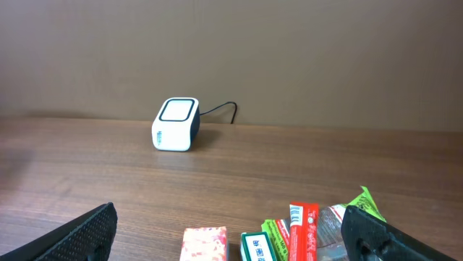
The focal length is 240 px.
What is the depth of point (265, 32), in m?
0.537
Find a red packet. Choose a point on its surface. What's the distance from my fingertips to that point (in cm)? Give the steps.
Where the fingertips would meet: pixel (228, 216), depth ≈ 9.5 cm
Red packet: pixel (302, 210), depth ≈ 27.4 cm
Ahead = object depth − fingertip depth = 27.4 − 9.5 = 17.9 cm
Right of the fingertips ≈ 8.6 cm
Down from the fingertips ≈ 6.0 cm
Total distance = √(ahead² + right² + down²) = √(17.9² + 8.6² + 6.0²) = 20.7 cm
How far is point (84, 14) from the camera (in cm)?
60.2
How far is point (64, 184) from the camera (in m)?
0.431
